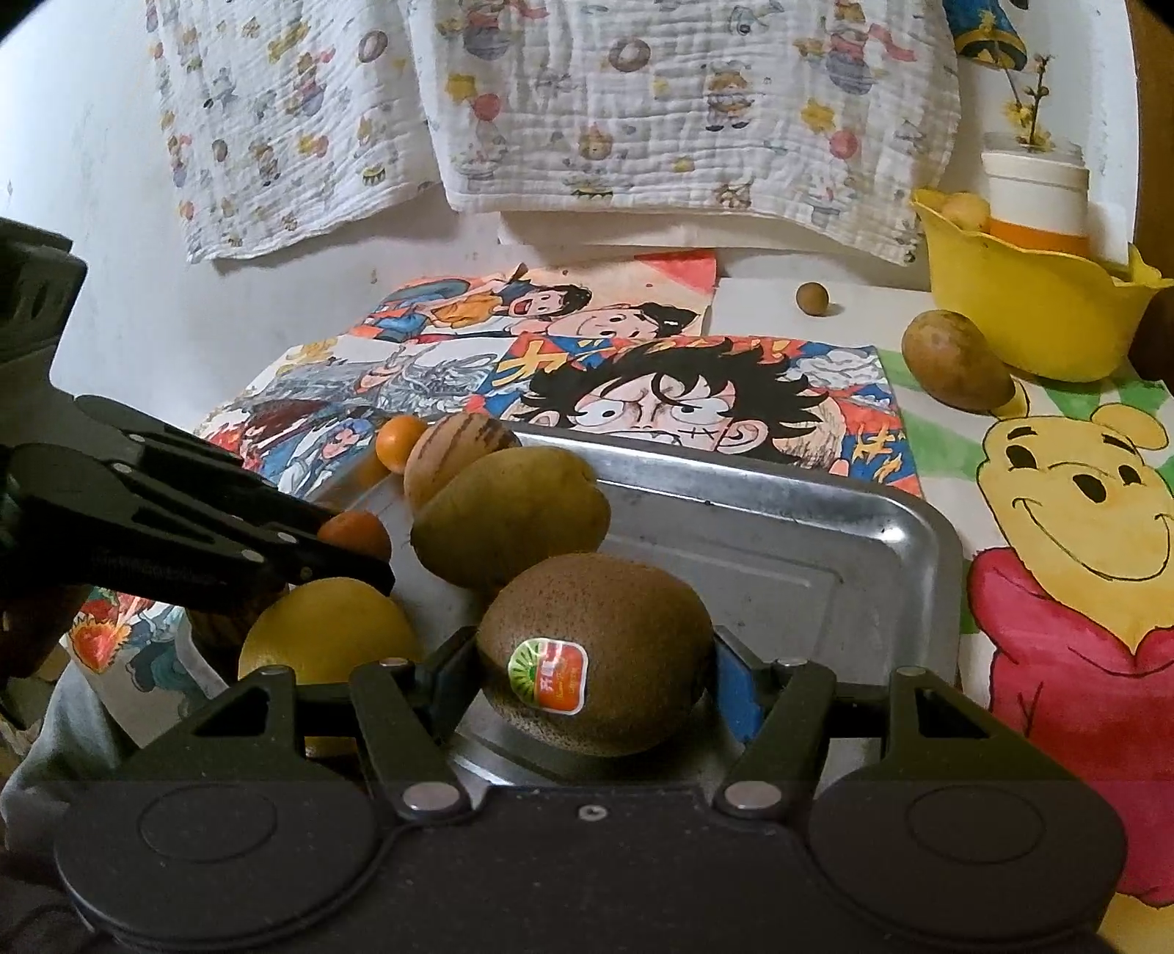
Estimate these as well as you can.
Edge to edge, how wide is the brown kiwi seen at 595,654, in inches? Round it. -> Somewhere near 2 in.
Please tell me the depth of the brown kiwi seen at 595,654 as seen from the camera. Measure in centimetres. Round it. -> Roughly 12 cm.
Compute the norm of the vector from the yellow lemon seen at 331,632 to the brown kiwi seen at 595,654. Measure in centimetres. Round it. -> roughly 8 cm
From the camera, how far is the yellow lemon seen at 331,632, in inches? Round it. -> That's 6 in.
